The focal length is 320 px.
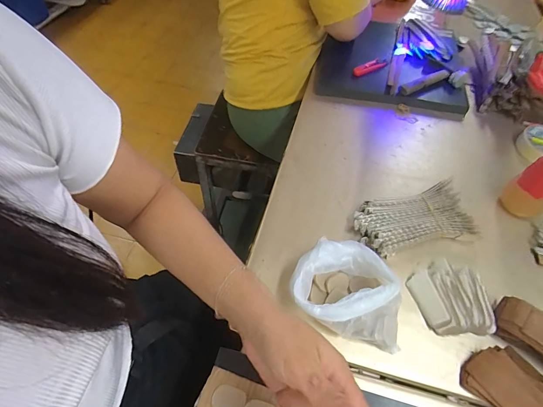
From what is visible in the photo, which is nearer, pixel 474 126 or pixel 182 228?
pixel 182 228

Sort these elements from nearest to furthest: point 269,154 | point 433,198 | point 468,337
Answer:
point 468,337, point 433,198, point 269,154

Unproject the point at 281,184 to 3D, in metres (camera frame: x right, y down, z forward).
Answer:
(0.017, -0.031, 0.545)

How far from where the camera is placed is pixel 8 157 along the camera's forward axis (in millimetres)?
179

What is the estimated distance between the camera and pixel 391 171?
55.2 cm

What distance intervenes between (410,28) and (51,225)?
0.885 metres

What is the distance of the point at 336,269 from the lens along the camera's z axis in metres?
0.424

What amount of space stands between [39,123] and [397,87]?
0.617 meters

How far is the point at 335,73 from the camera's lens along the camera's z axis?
2.221ft

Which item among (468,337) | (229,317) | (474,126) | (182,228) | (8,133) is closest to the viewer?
(8,133)

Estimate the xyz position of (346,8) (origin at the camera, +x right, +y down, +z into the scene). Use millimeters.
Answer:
(147, -383, 634)

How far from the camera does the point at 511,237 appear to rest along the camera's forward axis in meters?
0.485

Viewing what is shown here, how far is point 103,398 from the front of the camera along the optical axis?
30.4 cm

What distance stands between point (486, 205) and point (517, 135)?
20.5cm

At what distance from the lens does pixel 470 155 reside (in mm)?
572

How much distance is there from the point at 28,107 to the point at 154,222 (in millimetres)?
175

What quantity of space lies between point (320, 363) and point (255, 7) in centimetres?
65.8

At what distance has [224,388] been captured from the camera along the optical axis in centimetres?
33.9

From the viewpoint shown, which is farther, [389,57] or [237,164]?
[237,164]

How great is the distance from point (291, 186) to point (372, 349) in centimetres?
27.0

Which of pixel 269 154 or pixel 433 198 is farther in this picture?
pixel 269 154

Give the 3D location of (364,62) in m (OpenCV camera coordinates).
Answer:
(0.197, -0.300, 0.683)

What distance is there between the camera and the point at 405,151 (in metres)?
0.580
